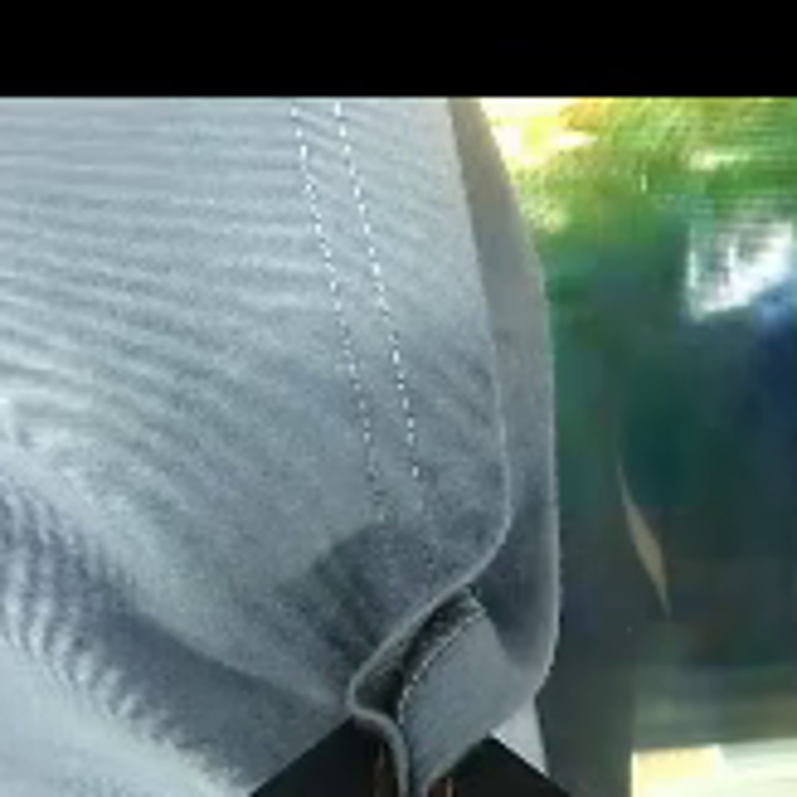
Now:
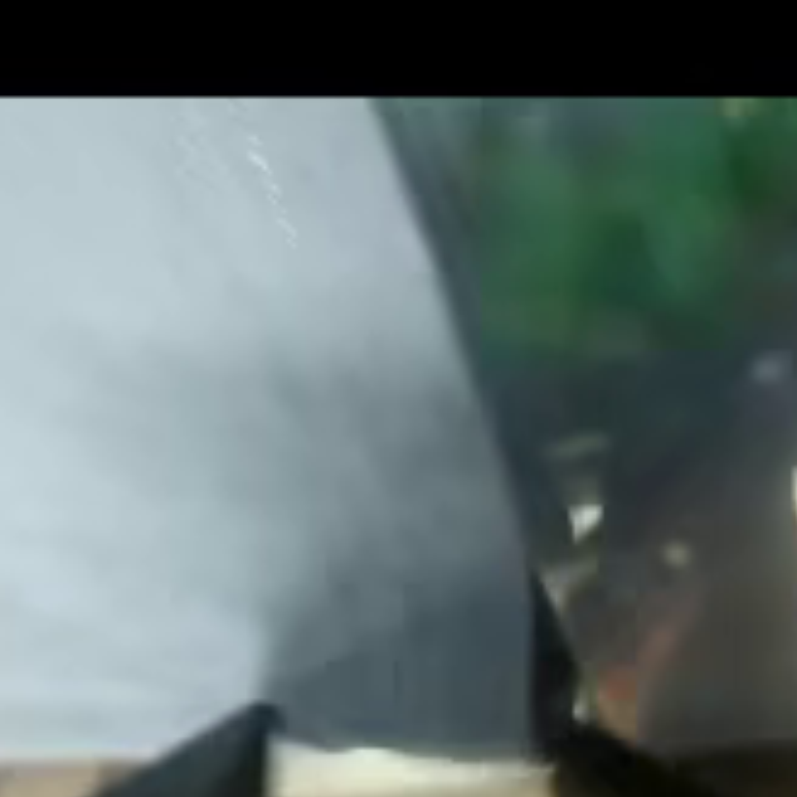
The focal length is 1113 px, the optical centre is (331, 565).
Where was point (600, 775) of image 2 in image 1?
on the gripper
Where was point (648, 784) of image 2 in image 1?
on the gripper
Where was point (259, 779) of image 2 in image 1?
on the gripper
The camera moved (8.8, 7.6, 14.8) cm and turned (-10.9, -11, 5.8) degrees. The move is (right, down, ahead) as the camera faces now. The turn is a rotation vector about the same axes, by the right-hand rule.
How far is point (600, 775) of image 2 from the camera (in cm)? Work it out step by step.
Match in image 1: it moves with the camera, so can't triangulate
Estimated depth ≈ 14.3 cm
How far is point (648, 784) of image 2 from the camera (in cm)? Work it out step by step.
Match in image 1: it moves with the camera, so can't triangulate
Estimated depth ≈ 13.2 cm
